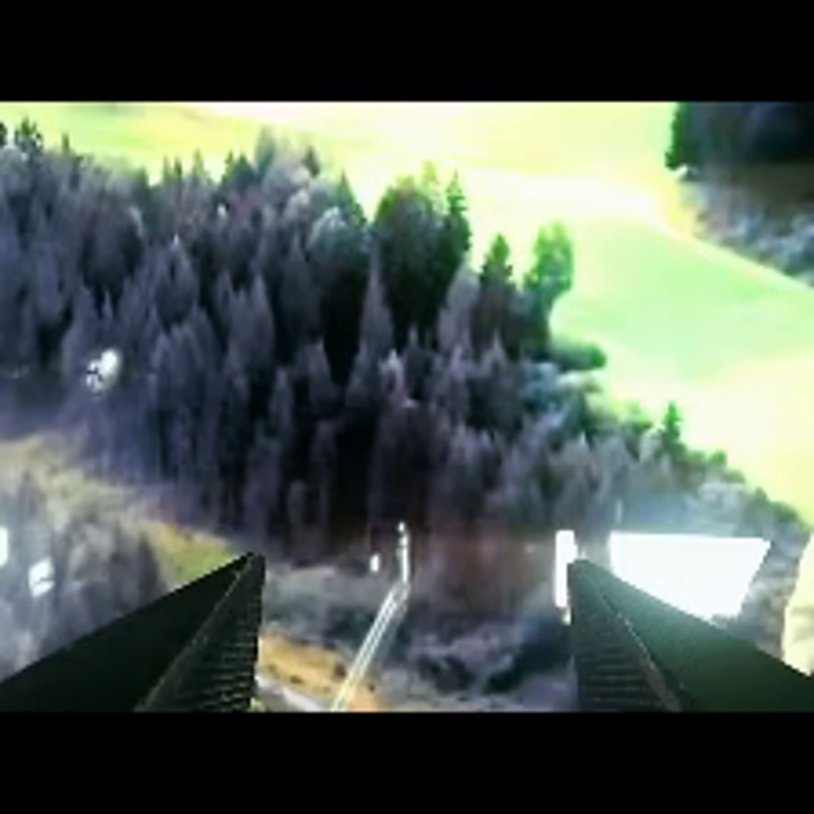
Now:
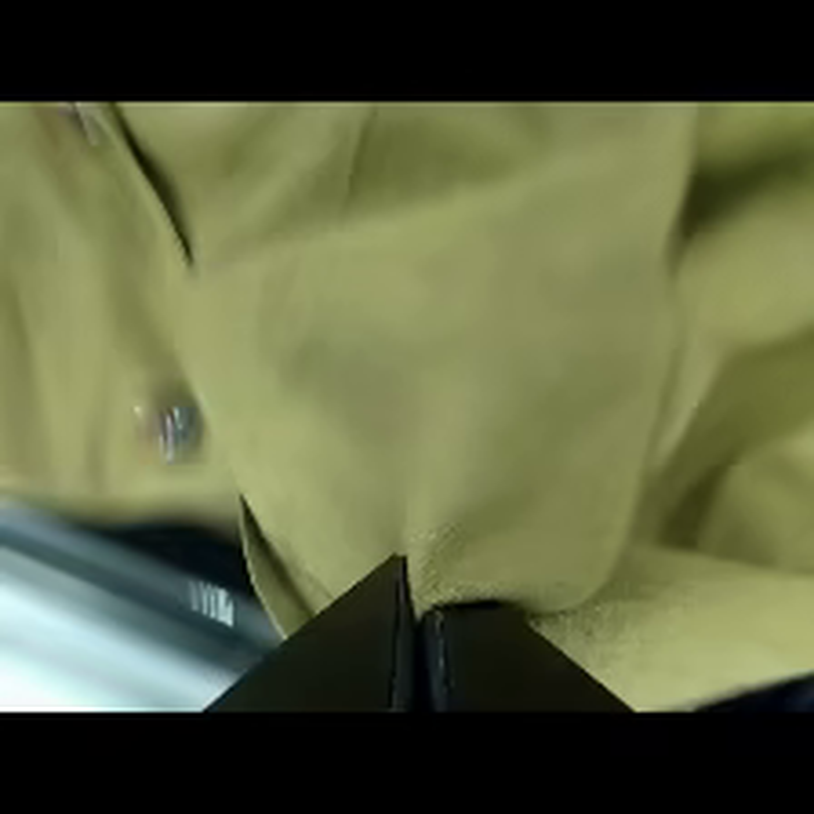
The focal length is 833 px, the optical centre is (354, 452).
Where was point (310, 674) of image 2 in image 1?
on the gripper
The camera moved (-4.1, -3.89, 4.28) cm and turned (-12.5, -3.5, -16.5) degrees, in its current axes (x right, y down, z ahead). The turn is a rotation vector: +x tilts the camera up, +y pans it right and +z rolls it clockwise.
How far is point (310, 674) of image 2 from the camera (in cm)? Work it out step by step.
Same point in image 1: it moves with the camera, so can't triangulate
Depth by eye ≈ 11.4 cm
